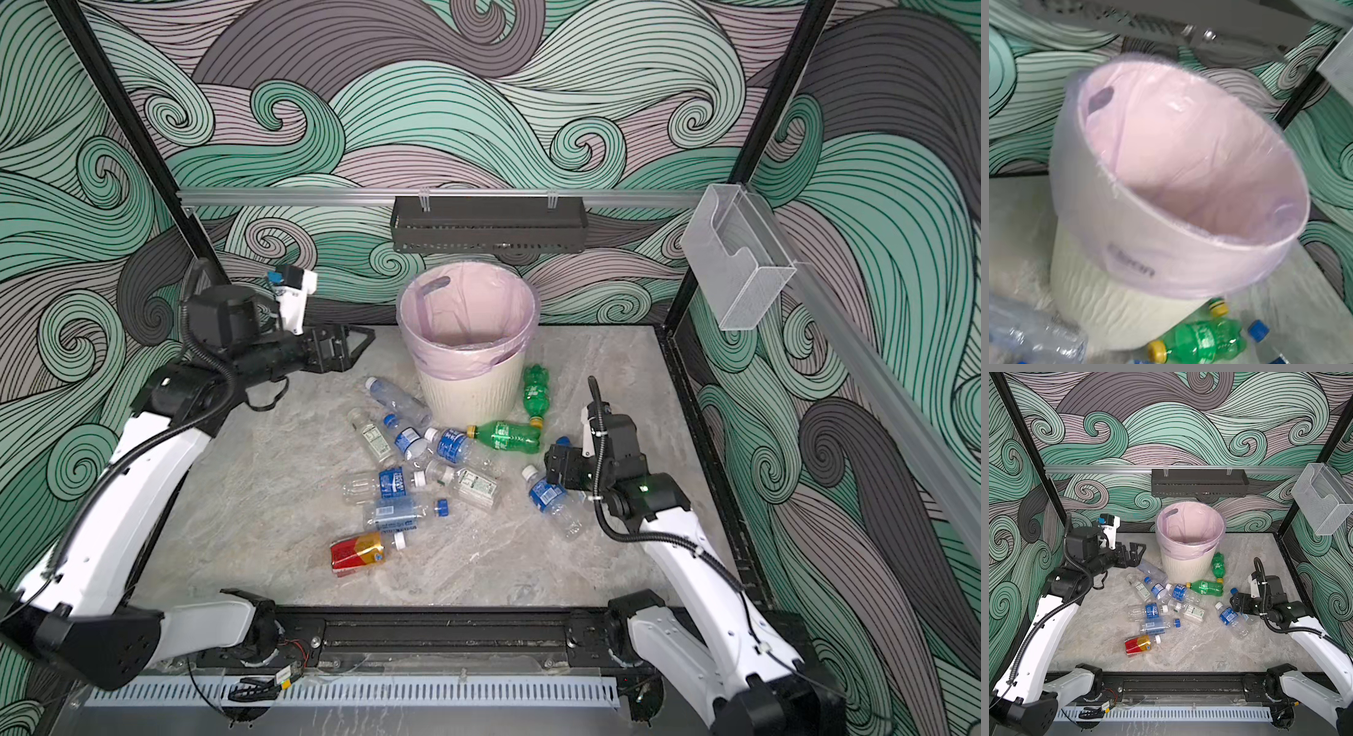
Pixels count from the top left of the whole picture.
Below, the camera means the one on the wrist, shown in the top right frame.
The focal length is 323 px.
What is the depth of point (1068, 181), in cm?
29.6
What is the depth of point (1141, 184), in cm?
54.3
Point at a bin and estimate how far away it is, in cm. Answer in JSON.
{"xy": [1102, 312], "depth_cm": 39.4}
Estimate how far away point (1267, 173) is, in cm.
39.6
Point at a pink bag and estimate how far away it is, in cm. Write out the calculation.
Pixel: (1176, 257)
Opposite edges: (1058, 117), (1285, 253)
Size in the image = sqrt((1285 - 1058)^2 + (253 - 117)^2) = 265 px
Physical size: about 23.3 cm
Distance from the camera = focal length * physical size / size in the image = 323 * 23.3 / 265 = 28.4 cm
